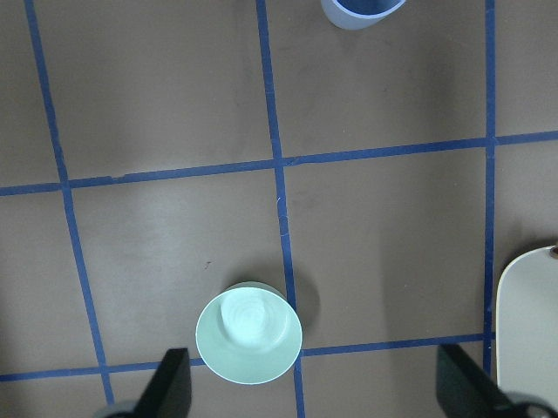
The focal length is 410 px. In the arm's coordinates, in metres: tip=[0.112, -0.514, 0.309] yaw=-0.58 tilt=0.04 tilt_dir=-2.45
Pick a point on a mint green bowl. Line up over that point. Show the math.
Mint green bowl: pixel (248, 333)
Where the gripper would land: (294, 220)
Gap right in the image ≈ -0.059 m
Gap up in the image ≈ -0.142 m
Image right, in the arm's axes = (cos(yaw), sin(yaw)) = (cos(-0.58), sin(-0.58)) = (0.836, -0.548)
Image up, in the arm's axes = (-sin(yaw), cos(yaw)) = (0.548, 0.836)
Move = gap right × image right + gap up × image up = -0.059 × (0.836, -0.548) + (-0.142) × (0.548, 0.836) = (-0.127, -0.086) m
New position = tip + move = (0.112, -0.514) + (-0.127, -0.086) = (-0.015, -0.600) m
Distance to move = √((-0.127)² + (-0.086)²) = 0.153 m
Lined up before moving (within 0.02 m)? 0.153 ≥ 0.02, so no
